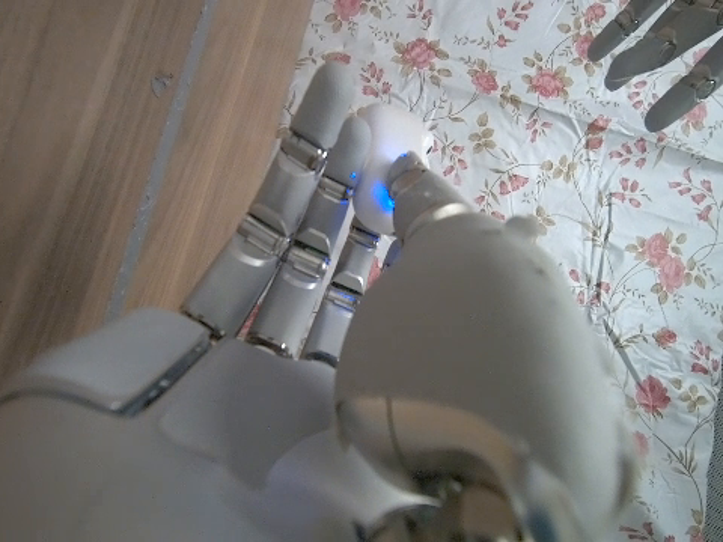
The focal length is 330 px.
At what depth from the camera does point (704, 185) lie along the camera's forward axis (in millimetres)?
639

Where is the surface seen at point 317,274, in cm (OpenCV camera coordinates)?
(-1.6, 0.1, 12.2)

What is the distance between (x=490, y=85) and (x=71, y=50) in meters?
0.620

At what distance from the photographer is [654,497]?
0.573 m

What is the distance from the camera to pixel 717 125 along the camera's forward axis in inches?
25.47

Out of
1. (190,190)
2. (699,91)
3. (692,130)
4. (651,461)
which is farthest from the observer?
(692,130)

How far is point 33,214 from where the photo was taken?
18.9 cm

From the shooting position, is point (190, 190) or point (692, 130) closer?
point (190, 190)

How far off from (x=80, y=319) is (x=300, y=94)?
493mm

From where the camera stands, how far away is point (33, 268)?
19.5 centimetres

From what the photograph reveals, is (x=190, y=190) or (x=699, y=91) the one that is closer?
(x=699, y=91)

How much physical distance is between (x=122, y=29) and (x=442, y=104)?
514 mm

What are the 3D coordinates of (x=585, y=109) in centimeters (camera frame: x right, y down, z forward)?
(40.7, -27.2, 63.5)

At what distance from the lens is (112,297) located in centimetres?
26.6

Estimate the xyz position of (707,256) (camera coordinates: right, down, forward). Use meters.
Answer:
(0.619, -0.023, 0.624)

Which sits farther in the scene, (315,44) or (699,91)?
(315,44)

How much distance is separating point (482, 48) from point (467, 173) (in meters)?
0.216

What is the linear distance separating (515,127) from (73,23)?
0.633m

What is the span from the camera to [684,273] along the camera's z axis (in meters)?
0.619

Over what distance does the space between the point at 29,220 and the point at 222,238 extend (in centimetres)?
27.0

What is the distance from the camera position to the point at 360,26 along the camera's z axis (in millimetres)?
621

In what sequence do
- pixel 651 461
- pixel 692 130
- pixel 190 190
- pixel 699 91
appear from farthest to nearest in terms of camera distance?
pixel 692 130 > pixel 651 461 > pixel 190 190 > pixel 699 91

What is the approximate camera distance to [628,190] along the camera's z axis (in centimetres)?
63.4
